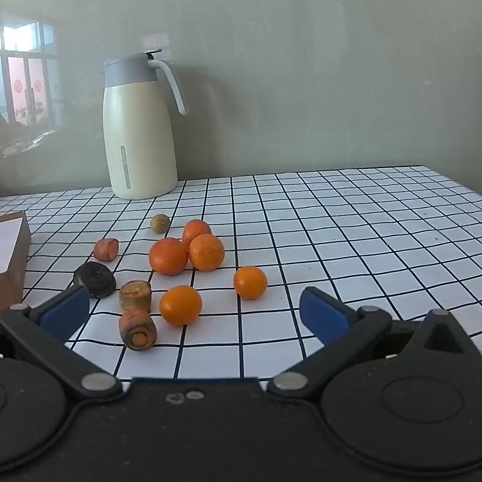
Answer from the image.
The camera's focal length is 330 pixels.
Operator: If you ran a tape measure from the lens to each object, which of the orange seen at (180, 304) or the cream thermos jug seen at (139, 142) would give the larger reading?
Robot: The cream thermos jug.
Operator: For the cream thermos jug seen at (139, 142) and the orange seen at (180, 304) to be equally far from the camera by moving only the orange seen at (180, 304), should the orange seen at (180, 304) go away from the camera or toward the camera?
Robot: Away from the camera.
